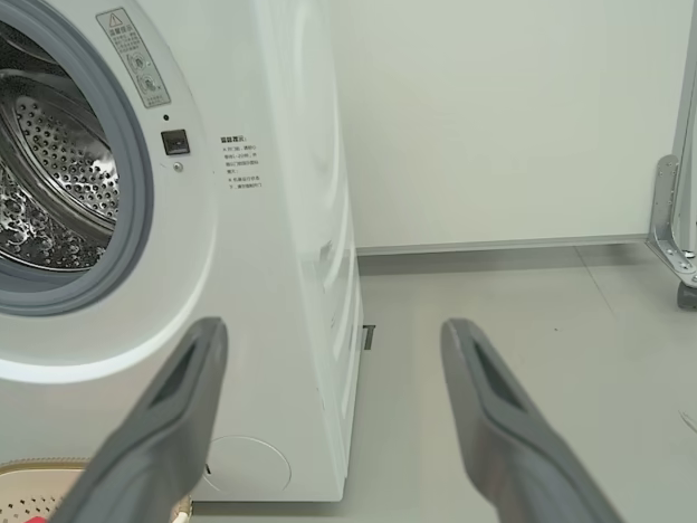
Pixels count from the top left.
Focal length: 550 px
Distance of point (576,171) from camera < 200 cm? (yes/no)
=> yes
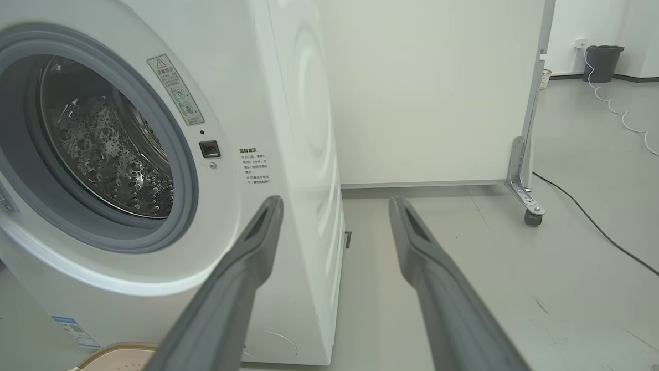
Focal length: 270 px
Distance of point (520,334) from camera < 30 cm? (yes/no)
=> no
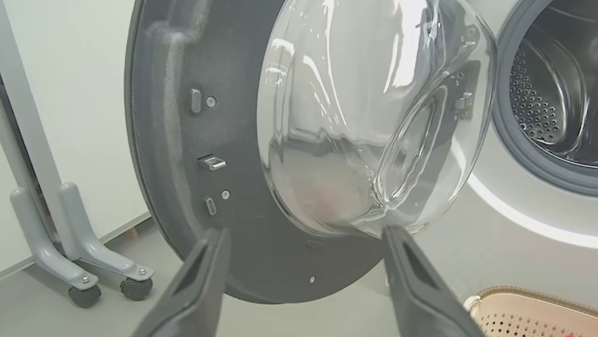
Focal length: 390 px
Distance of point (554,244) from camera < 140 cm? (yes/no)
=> yes
